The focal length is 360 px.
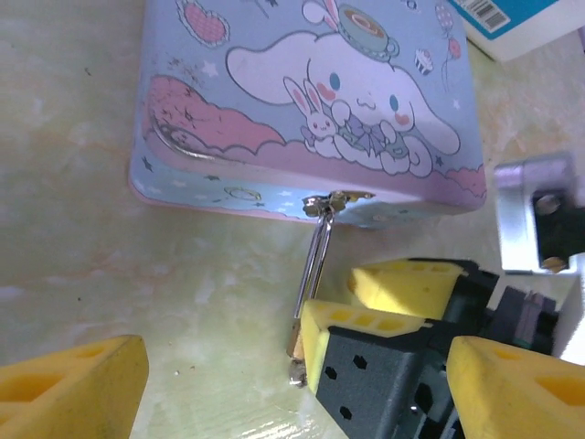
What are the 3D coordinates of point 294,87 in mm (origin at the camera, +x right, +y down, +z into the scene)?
(1, -51, 140)

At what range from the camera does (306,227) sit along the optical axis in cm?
22.0

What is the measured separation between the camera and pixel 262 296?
195mm

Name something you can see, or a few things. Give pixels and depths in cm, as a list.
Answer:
- shackle [315,261]: 18.6 cm
- pale-blue cartoon tin [302,101]: 14.0 cm

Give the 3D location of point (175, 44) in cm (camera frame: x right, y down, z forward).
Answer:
(-3.8, -5.8, 11.8)

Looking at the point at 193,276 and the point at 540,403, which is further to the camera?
the point at 193,276

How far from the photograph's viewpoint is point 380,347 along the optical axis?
13.0 centimetres

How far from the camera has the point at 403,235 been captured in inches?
10.32

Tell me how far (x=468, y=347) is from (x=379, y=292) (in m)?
0.125

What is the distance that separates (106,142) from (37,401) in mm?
137

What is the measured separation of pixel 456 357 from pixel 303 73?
113 mm

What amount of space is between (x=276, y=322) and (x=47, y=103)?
0.503ft

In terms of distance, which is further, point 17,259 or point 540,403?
point 17,259

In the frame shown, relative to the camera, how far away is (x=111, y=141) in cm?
17.2

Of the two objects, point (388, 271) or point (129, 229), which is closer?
point (129, 229)

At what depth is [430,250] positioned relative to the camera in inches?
10.80

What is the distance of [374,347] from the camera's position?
0.132 meters

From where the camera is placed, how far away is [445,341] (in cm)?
12.8
